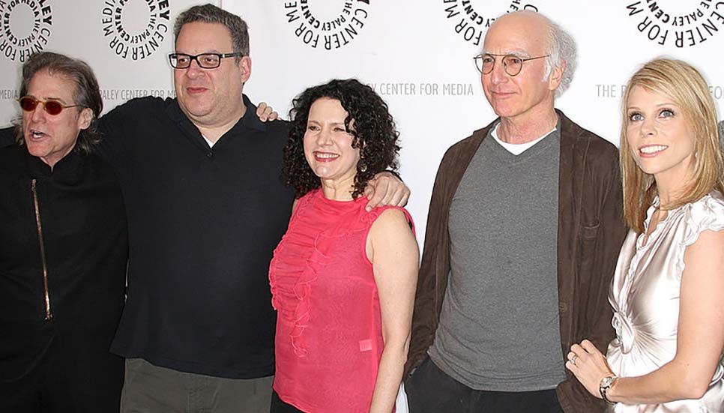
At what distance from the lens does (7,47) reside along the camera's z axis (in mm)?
3615

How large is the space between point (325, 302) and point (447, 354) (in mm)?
398

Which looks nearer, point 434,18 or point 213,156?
point 213,156

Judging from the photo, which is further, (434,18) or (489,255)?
(434,18)

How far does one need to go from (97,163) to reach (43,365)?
2.31 ft

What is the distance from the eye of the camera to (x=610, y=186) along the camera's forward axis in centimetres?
197

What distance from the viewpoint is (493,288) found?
2033 millimetres

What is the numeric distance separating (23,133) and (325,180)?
1.10m

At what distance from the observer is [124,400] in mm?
2441

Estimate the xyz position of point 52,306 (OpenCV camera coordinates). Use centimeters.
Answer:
(-102, 33, 240)

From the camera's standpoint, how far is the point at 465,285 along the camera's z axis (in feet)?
6.87

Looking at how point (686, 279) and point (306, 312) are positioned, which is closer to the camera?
point (686, 279)

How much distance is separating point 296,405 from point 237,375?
329mm

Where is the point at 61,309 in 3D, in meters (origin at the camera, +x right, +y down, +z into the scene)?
(-1.00, 0.34, 2.41)

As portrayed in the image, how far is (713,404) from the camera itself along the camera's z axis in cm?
165

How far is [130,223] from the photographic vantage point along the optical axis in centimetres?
247

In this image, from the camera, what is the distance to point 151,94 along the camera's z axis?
3363mm

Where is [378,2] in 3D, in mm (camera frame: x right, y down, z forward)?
(68, -819, 2910)

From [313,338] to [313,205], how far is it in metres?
0.41

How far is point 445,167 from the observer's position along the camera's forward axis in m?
2.24

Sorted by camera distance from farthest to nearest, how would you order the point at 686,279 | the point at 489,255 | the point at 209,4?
the point at 209,4
the point at 489,255
the point at 686,279

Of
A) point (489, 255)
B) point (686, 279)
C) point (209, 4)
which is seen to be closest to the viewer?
point (686, 279)

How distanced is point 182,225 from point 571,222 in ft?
3.97
